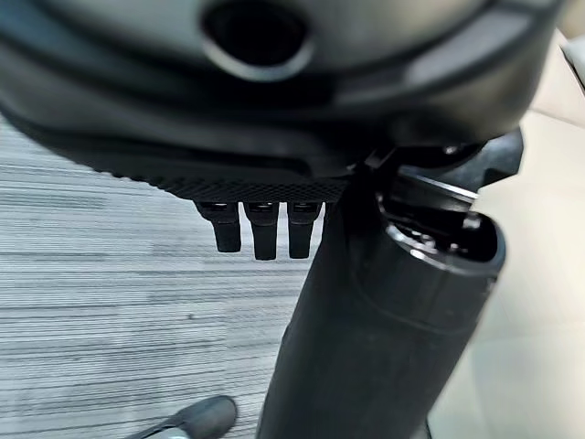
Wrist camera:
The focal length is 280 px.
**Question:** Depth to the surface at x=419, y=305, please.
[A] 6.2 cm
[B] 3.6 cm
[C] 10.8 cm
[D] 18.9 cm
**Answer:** A

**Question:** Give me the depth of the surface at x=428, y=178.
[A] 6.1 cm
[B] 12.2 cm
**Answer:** A

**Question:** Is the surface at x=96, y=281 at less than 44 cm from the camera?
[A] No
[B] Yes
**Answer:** A

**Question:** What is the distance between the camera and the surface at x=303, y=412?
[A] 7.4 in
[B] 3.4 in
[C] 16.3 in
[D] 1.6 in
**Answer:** B

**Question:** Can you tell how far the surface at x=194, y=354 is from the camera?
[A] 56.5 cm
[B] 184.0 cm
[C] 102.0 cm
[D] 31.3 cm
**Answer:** A

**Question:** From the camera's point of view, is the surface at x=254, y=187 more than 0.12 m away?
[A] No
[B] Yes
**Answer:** A

